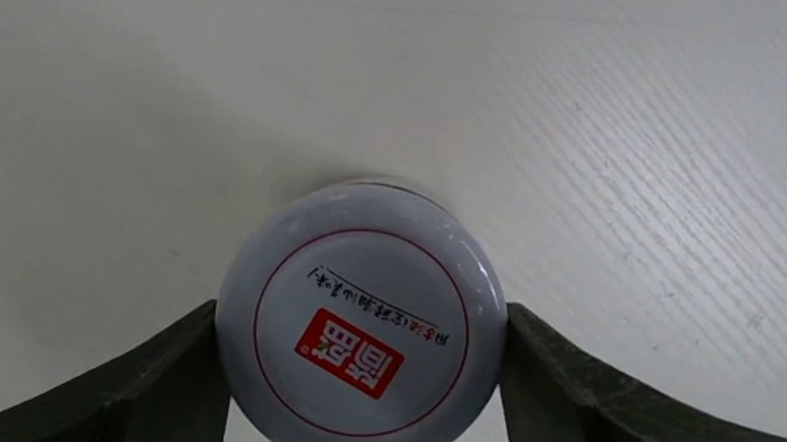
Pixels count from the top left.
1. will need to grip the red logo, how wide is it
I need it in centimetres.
1.1
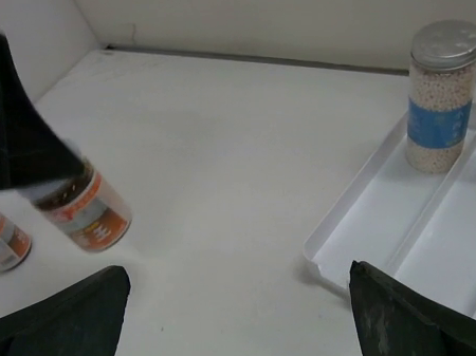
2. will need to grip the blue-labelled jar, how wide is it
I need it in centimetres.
5.5
